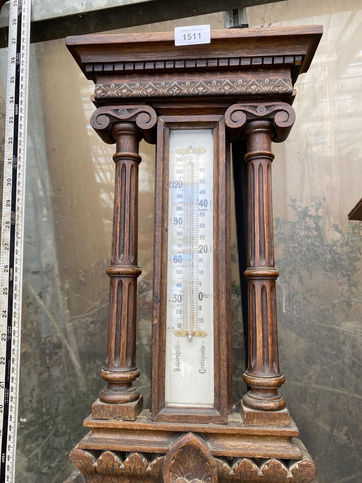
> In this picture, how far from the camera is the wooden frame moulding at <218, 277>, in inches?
26.9
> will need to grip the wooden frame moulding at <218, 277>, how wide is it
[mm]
87
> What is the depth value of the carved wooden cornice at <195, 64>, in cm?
69.9
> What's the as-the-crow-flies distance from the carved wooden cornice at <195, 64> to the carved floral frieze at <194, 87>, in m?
0.027
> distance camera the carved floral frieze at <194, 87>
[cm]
70.2
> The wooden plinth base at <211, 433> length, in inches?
9.1
